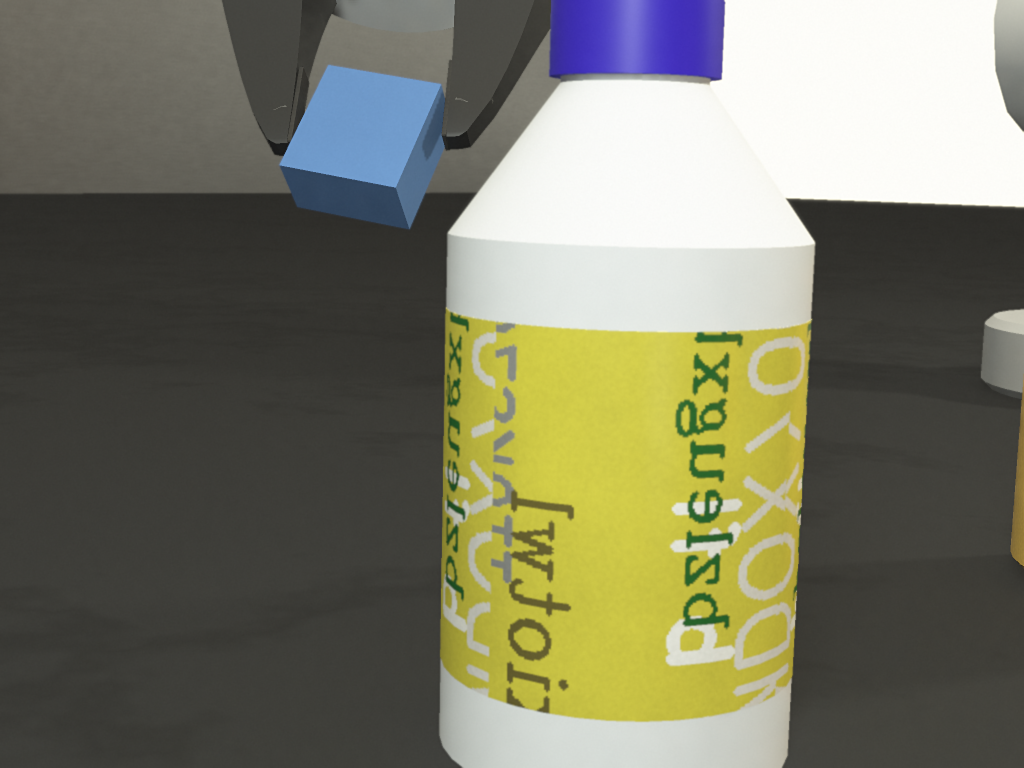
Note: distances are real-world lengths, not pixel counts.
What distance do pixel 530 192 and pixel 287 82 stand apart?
153 mm

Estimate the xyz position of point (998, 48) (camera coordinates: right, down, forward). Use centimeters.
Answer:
(22.9, -15.8, 69.2)

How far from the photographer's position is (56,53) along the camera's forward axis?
3.69 m

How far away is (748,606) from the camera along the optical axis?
0.796ft

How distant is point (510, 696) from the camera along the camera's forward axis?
244 mm

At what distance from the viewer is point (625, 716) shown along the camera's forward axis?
238mm

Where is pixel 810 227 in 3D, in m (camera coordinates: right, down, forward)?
(0.543, -0.285, 2.669)

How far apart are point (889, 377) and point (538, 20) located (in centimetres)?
42.8

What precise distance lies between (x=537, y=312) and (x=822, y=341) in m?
0.69

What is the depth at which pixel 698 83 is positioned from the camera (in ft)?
0.81

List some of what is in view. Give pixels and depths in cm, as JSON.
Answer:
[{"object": "block", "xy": [366, 146], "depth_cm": 35.3}]

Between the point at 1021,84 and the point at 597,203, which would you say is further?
the point at 1021,84

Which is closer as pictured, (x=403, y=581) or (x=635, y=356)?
(x=635, y=356)

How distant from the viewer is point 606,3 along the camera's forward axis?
0.24m

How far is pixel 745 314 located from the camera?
23.3cm

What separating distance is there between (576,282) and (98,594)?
0.18 meters

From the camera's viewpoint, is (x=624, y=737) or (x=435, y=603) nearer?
(x=624, y=737)

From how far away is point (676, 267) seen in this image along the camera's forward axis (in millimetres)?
228
